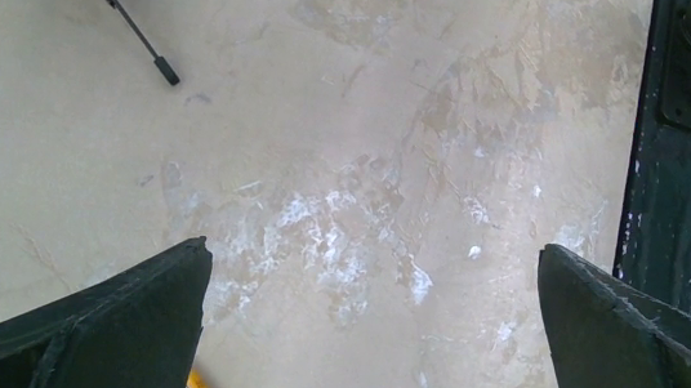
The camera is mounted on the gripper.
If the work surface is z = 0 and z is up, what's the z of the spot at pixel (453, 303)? Its height is 0.0 cm.
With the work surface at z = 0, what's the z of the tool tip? The drop is 24.3 cm.
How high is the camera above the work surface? It's 39.1 cm up.
